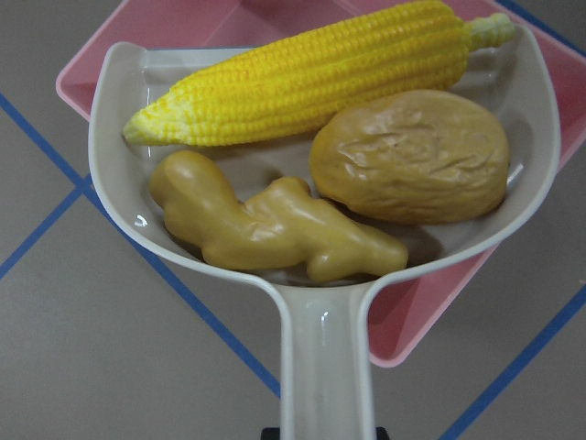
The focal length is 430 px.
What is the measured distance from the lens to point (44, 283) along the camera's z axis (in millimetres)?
410

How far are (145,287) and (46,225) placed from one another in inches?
4.81

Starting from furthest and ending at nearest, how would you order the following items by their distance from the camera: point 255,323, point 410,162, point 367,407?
point 255,323, point 410,162, point 367,407

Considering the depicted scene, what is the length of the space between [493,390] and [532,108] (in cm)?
24.2

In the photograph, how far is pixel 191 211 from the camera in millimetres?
188

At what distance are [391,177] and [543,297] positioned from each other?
250mm

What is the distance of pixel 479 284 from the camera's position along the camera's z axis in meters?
0.357

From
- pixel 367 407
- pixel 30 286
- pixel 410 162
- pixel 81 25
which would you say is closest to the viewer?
pixel 367 407

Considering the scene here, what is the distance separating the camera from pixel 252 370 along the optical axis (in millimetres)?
372

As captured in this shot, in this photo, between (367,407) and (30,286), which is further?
(30,286)

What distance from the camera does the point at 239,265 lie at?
0.616 feet

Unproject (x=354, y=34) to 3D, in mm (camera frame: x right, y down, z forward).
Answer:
(28, -86, 195)

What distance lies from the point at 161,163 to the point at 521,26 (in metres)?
0.187

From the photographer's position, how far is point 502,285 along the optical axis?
354 millimetres

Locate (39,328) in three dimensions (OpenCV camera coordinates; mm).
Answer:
(-242, 101, 406)

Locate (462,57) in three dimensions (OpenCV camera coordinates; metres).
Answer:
(0.083, -0.081, 0.207)

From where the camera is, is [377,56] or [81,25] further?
[81,25]

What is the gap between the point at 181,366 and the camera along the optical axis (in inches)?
15.02

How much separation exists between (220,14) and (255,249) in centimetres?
31.7

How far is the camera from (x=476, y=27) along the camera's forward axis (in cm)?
20.7

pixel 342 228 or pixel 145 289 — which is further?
pixel 145 289

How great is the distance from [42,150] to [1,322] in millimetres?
173

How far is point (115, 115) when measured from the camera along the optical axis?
21.4 cm
